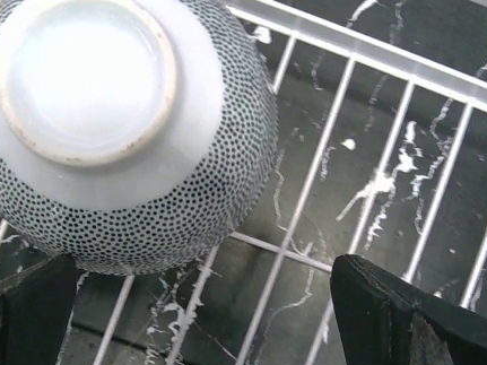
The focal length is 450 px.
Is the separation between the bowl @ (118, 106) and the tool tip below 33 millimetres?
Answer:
no
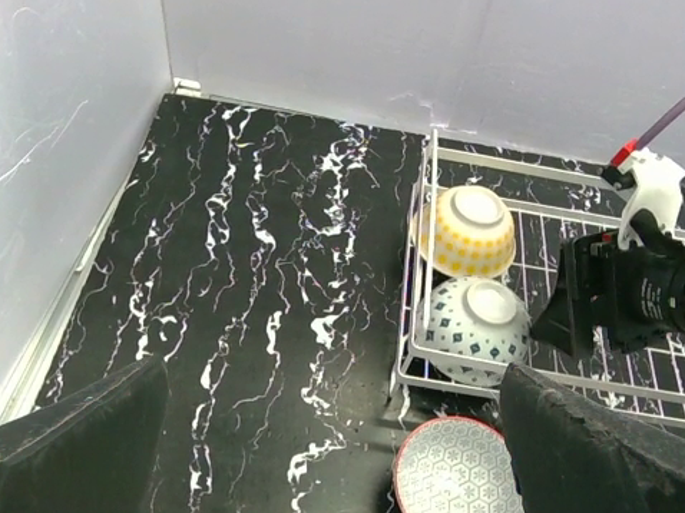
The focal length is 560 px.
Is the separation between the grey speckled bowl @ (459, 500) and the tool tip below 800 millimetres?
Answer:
yes
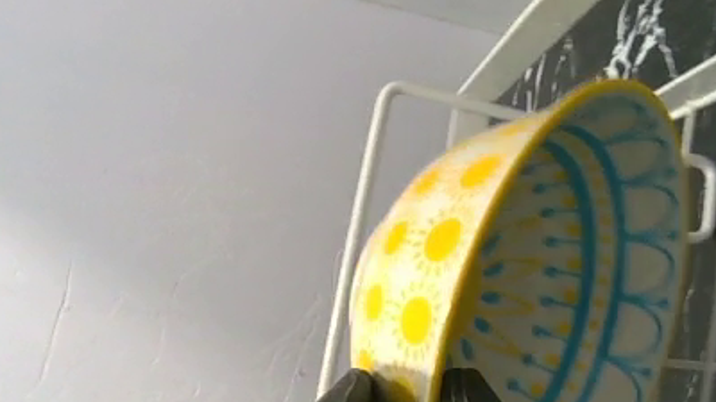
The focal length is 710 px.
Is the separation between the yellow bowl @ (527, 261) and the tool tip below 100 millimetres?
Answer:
yes
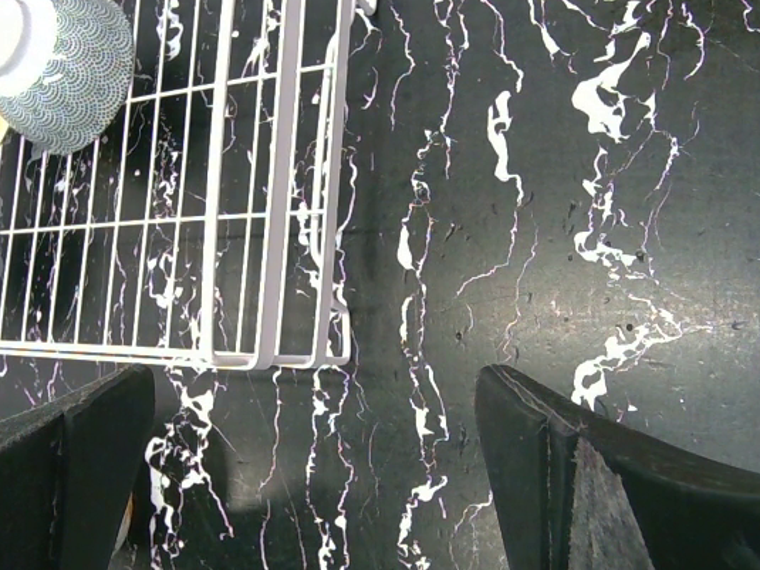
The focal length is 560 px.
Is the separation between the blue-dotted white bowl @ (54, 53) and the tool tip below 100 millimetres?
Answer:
no
